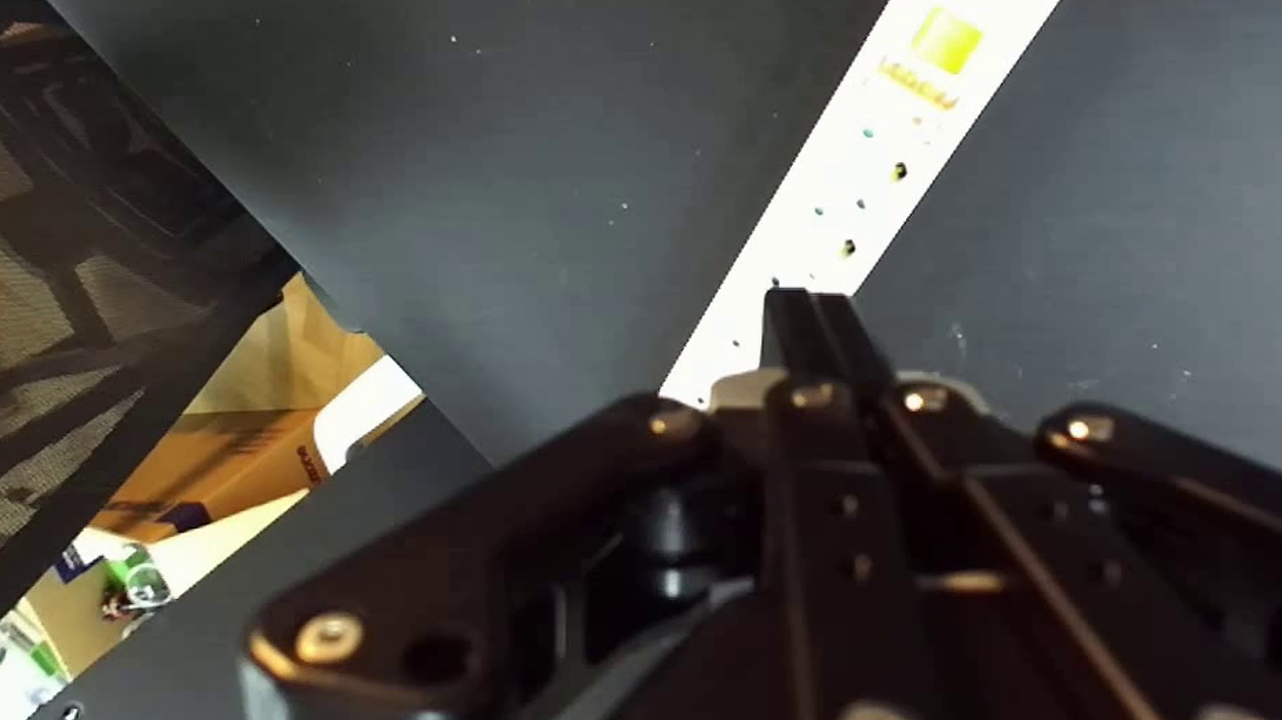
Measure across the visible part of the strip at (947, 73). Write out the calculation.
Real size ≈ 5.2 cm
Edge pixels: (874, 27), (990, 100)
Size in pixels = √((990 - 874)² + (100 - 27)²) = 137 px
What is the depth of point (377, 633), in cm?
8.6
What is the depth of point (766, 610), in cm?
9.2
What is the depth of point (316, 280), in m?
0.65
